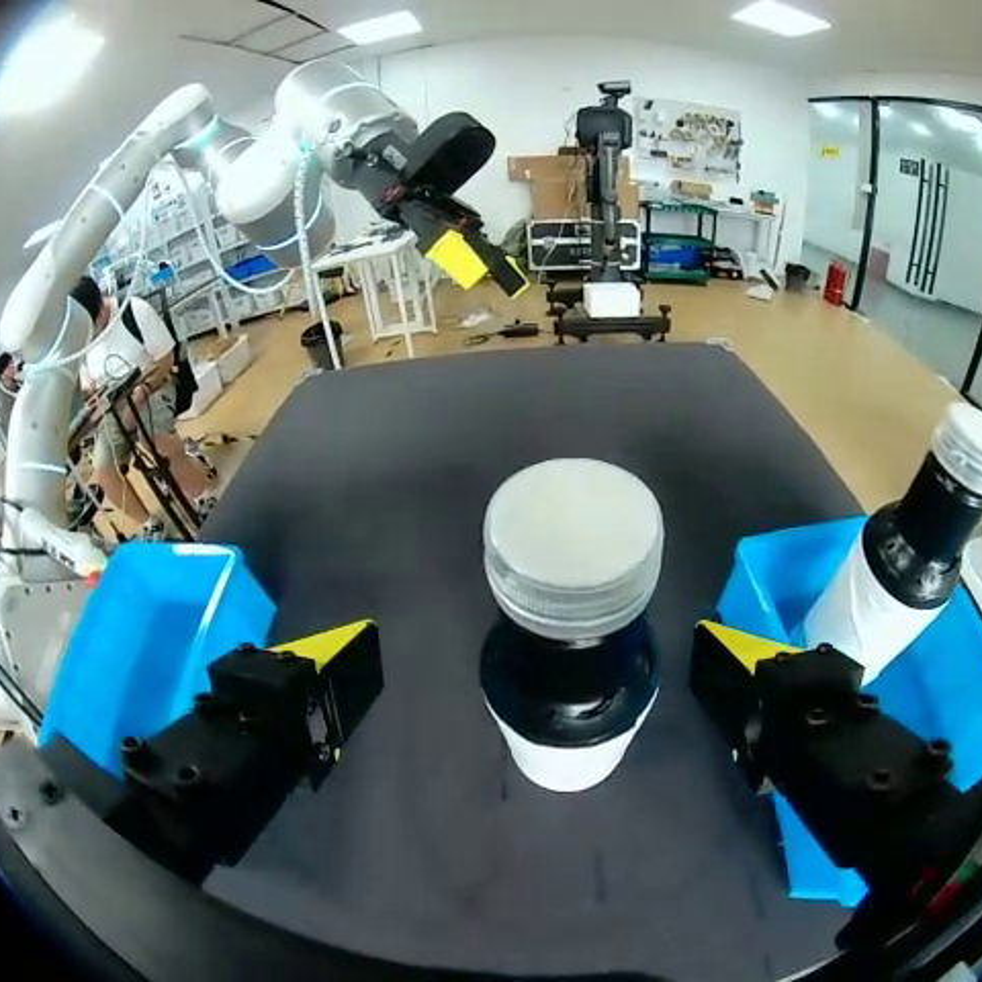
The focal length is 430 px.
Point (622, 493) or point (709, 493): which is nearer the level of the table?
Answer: point (709, 493)
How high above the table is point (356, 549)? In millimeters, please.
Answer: 0 millimetres
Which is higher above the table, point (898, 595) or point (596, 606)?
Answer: point (596, 606)
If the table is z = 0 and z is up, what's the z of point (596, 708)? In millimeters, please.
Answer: 135 millimetres
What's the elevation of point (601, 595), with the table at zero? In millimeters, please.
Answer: 190 millimetres
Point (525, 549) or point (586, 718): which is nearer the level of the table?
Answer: point (586, 718)
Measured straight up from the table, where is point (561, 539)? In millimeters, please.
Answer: 194 millimetres
